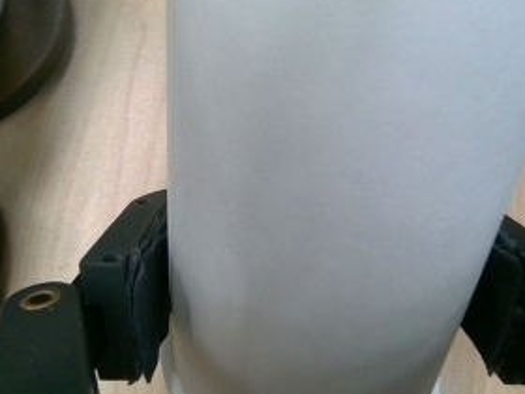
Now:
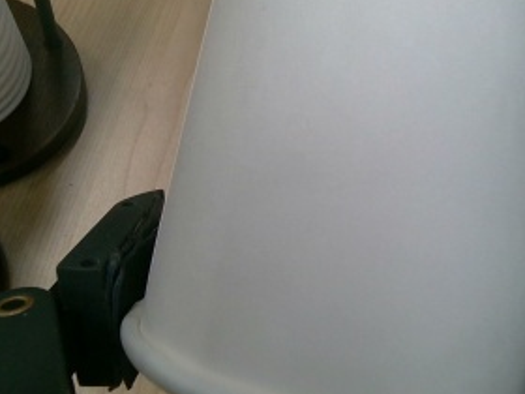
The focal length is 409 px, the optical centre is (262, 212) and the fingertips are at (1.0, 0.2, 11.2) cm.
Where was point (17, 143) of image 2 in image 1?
out of view
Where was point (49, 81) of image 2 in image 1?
out of view
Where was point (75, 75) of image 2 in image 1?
out of view
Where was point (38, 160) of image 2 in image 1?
[24, 94]
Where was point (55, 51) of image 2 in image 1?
out of view
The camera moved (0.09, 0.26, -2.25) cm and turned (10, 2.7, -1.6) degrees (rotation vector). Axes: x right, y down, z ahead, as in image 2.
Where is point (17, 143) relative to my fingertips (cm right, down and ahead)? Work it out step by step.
Same point in image 1: out of view, so can't triangulate
Depth by eye ≈ 17.5 cm
Right of the camera = (x − centre x) × depth / focal length = (17 − 262) × 17.5 / 409 = -10.5 cm
Down from the camera = (y − centre y) × depth / focal length = (143 − 212) × 17.5 / 409 = -3.0 cm
From the fingertips = (right, down, depth) − fingertips = (-10.5, -3.0, 17.5) − (1.0, 0.2, 11.2) = (-11.5, -3.2, 6.3) cm
Between the fingers? no
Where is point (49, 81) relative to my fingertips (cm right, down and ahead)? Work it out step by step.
Same point in image 1: out of view, so can't triangulate
Depth by eye ≈ 19.0 cm
Right of the camera = (x − centre x) × depth / focal length = (49 − 262) × 19.0 / 409 = -9.9 cm
Down from the camera = (y − centre y) × depth / focal length = (81 − 212) × 19.0 / 409 = -6.1 cm
From the fingertips = (right, down, depth) − fingertips = (-9.9, -6.1, 19.0) − (1.0, 0.2, 11.2) = (-10.9, -6.3, 7.8) cm
Between the fingers? no
